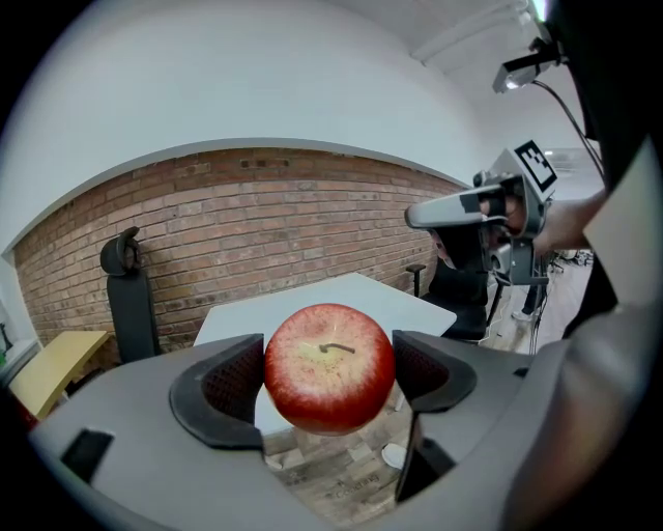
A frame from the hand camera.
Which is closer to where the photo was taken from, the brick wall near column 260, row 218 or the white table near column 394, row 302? The white table.
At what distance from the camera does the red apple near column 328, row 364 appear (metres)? Roughly 0.077 metres.
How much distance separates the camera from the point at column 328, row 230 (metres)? Roughly 0.805 metres.
